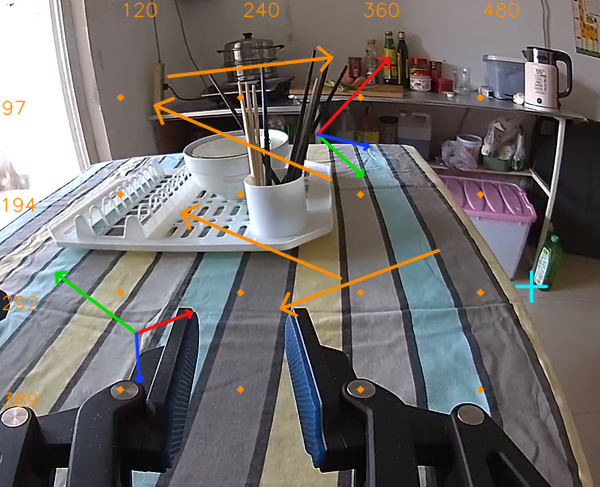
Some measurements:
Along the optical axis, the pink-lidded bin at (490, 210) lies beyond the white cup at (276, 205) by 0.929 m.
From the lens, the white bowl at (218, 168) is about 0.464 m away.
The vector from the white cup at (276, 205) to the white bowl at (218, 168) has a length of 0.125 m.
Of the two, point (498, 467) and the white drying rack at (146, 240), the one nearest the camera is point (498, 467).
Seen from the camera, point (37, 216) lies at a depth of 0.534 m.
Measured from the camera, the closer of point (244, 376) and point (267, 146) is point (244, 376).
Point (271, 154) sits 0.478 m from the camera.
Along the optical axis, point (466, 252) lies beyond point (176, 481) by 0.206 m.
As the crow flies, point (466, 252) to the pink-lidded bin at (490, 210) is 1.106 m.
